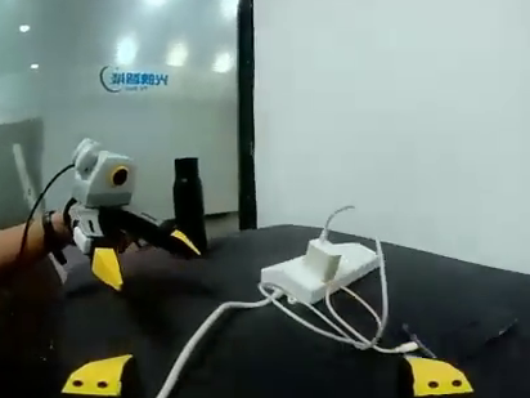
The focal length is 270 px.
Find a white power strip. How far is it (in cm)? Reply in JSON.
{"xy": [331, 267], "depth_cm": 36.4}
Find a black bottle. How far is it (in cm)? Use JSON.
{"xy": [188, 195], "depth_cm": 54.4}
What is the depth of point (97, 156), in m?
0.27
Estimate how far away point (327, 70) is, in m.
0.71
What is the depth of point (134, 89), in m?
0.74
